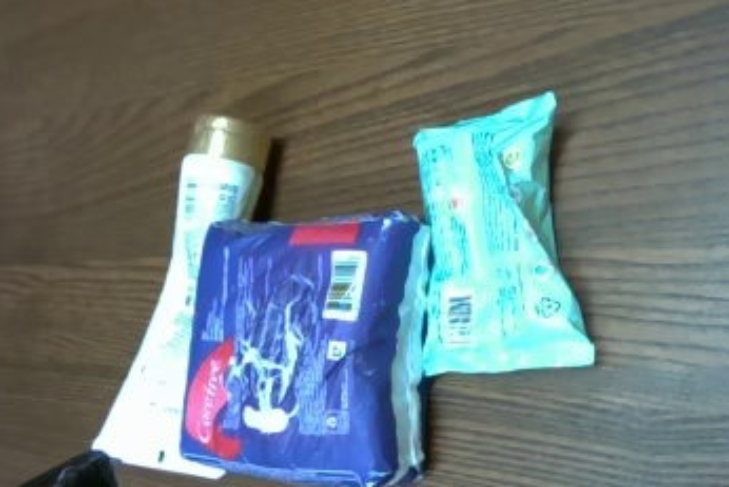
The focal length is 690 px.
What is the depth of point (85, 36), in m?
0.554
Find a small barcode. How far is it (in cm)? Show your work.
Location: (348, 260)
Opposite edges: (340, 320), (350, 251)
Apparent span = sqrt((350 - 340)^2 + (320 - 251)^2) = 70 px
Real span: about 3.2 cm
Distance from the camera = focal length * real span / apparent span = 690 * 3.2 / 70 = 31.5 cm
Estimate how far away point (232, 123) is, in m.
0.403
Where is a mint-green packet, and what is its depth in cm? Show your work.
Location: (506, 323)
Opposite edges: (490, 117), (509, 369)
Apparent span = sqrt((509 - 490)^2 + (369 - 117)^2) = 253 px
Real span: about 12.1 cm
Distance from the camera = focal length * real span / apparent span = 690 * 12.1 / 253 = 33.0 cm
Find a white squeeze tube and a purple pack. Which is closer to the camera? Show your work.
White squeeze tube: pixel (226, 159), depth: about 39.7 cm
Purple pack: pixel (306, 372), depth: about 31.8 cm
Comparison: 31.8 < 39.7
Closer: purple pack
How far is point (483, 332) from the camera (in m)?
0.324
